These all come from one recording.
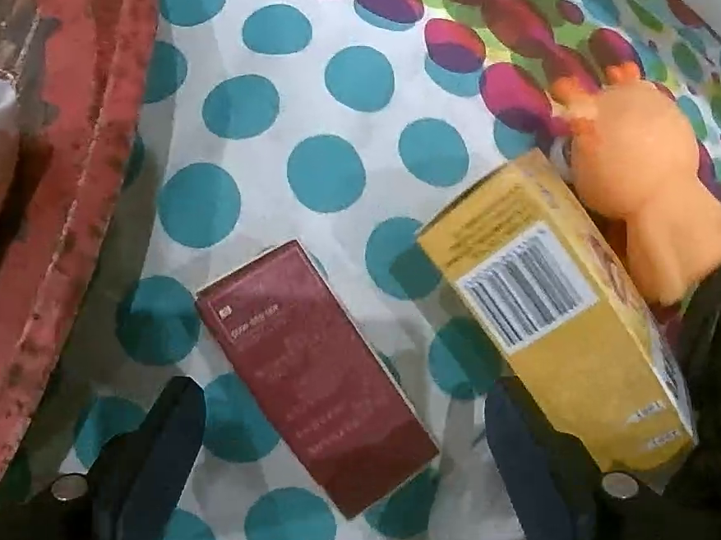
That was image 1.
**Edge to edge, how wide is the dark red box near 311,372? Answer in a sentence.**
A grasp on the dark red box near 311,372 requires a jaw opening of about 28 millimetres.

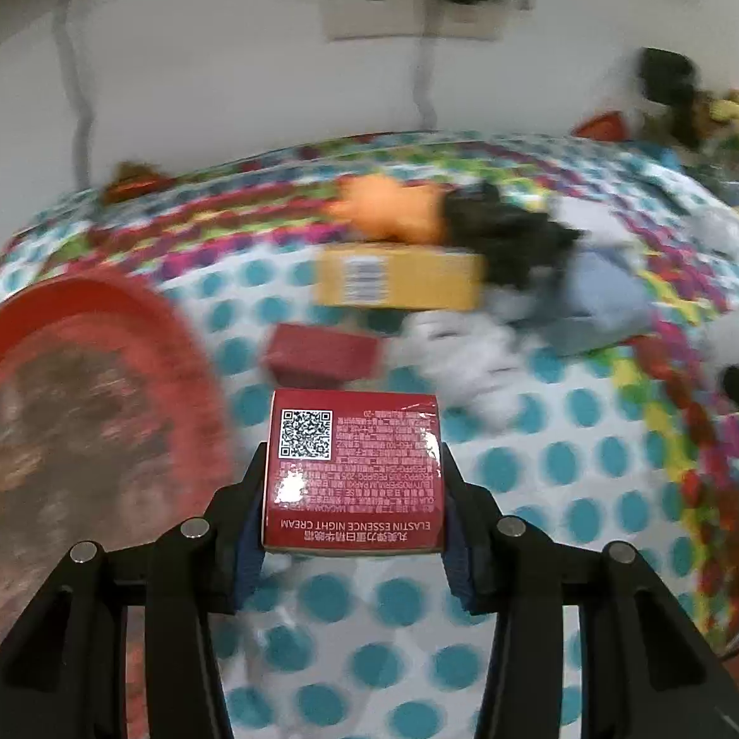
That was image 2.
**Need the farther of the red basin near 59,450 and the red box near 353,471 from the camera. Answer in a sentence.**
Between the red basin near 59,450 and the red box near 353,471, the greater distance from the camera belongs to the red basin.

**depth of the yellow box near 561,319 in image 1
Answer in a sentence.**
In camera coordinates, the yellow box near 561,319 in image 1 has a depth of 102 millimetres.

